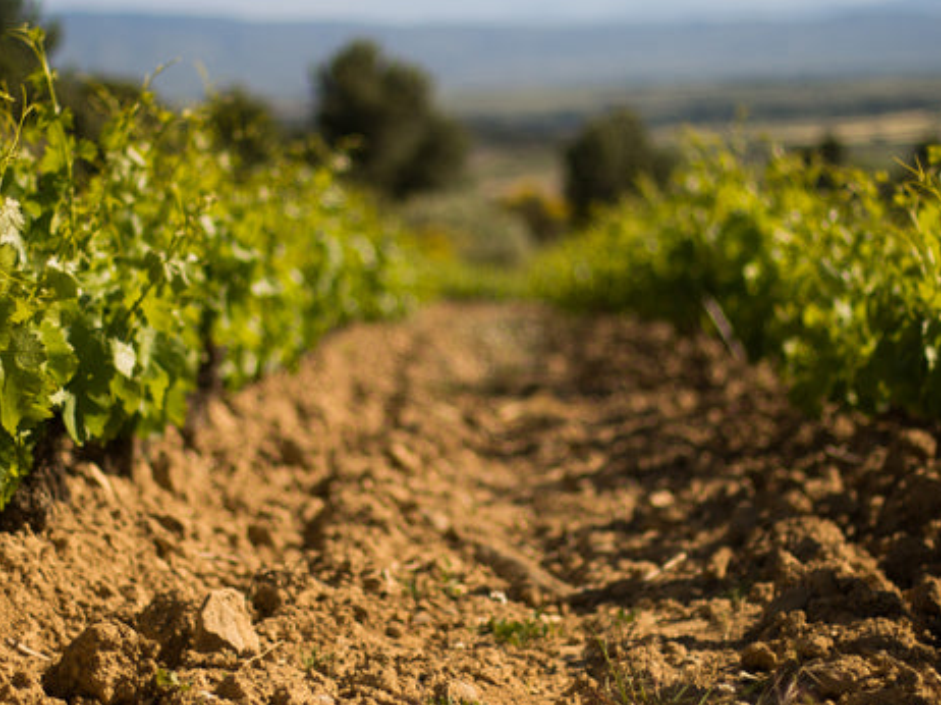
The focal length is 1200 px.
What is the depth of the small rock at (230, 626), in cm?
324.4
